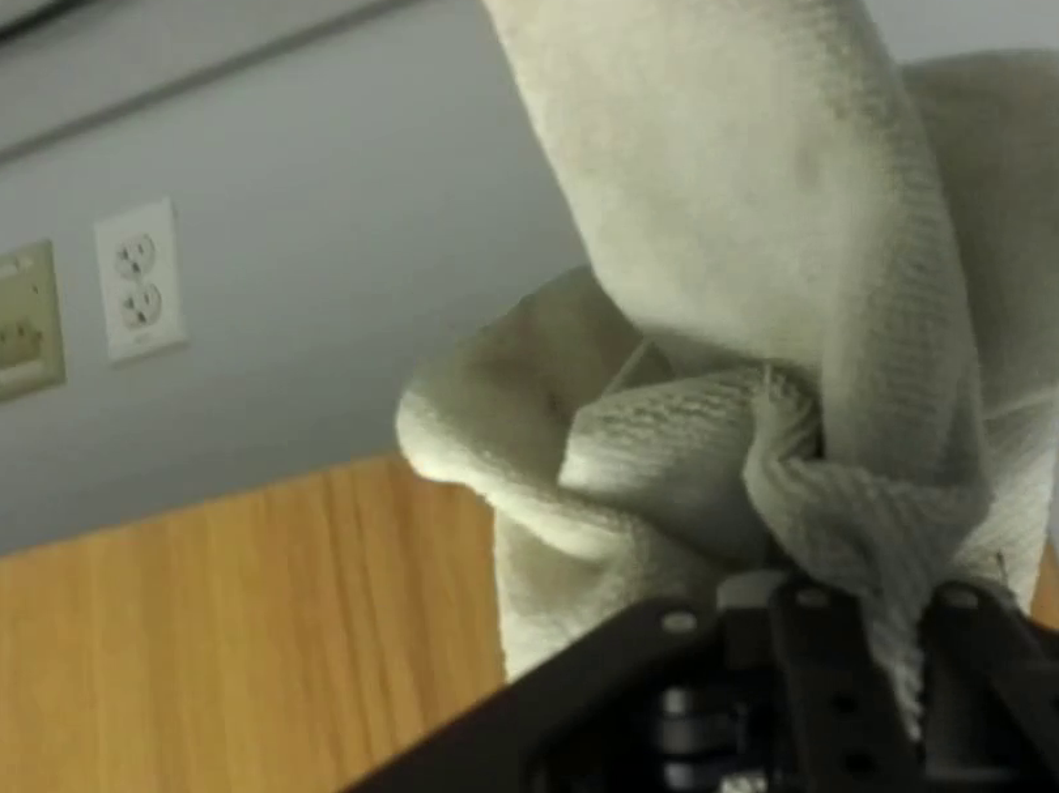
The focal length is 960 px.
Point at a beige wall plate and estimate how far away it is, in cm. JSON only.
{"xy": [20, 322], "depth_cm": 74.2}
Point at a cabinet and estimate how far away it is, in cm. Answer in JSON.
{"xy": [134, 691], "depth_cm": 23.1}
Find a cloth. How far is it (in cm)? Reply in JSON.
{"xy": [749, 195], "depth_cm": 14.9}
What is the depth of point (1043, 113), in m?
0.15
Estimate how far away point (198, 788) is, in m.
0.22
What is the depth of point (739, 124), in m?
0.14
